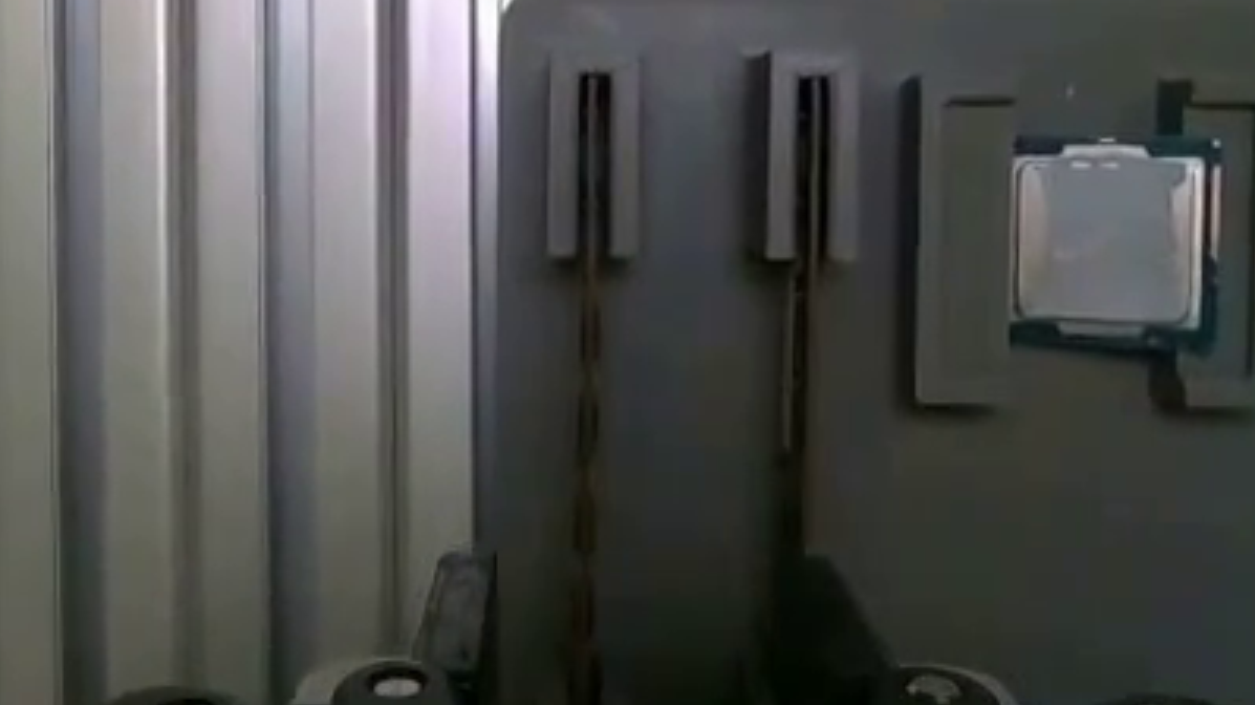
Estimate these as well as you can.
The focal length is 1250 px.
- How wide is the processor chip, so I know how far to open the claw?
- The processor chip: about 3.3 cm.
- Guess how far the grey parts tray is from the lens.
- 22.6 cm.
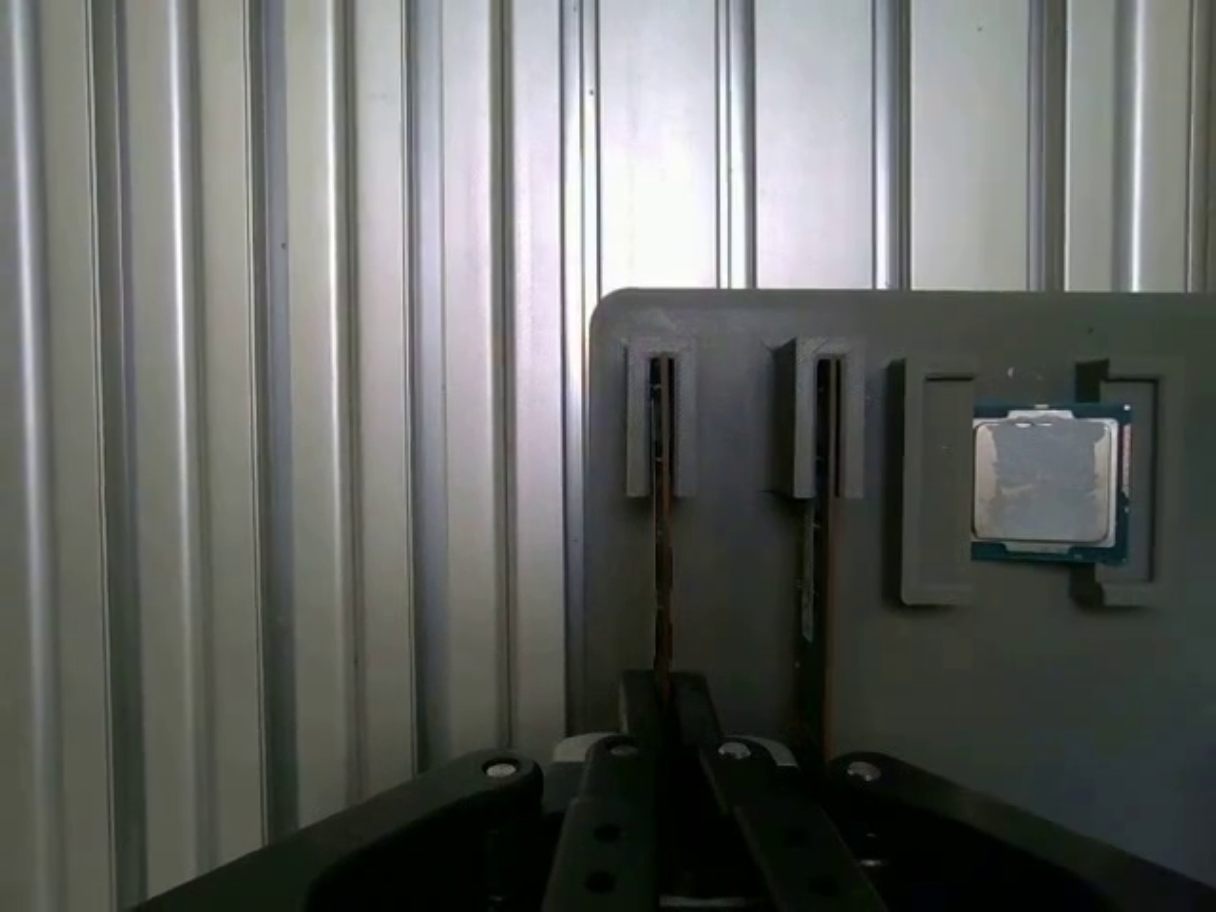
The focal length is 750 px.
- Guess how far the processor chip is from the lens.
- 17.2 cm.
